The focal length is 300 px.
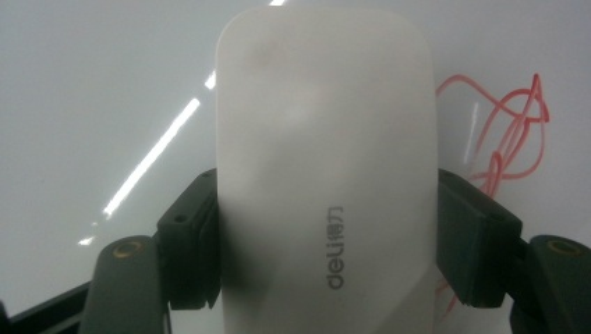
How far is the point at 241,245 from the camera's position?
0.08 m

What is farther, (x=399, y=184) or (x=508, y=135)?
(x=508, y=135)

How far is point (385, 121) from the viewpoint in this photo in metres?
0.08

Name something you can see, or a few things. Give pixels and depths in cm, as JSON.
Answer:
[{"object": "red scribble", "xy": [517, 139], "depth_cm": 12.0}]

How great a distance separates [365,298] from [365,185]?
2.9 centimetres

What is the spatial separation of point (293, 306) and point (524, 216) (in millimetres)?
104

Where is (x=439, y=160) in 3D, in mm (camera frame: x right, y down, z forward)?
(56, -3, 117)

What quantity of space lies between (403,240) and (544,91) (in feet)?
0.31

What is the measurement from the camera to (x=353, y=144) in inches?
3.07

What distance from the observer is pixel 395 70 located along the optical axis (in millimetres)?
78

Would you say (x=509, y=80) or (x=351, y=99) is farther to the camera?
(x=509, y=80)

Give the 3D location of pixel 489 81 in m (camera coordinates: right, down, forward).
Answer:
(0.076, -0.034, 0.118)

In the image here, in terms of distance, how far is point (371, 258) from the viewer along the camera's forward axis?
7.8cm

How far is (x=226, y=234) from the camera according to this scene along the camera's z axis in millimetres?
80

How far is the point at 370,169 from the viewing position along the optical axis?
7.8cm

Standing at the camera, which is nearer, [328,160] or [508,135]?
[328,160]

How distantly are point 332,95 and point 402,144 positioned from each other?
2.2 centimetres

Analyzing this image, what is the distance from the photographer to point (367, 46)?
3.04 inches
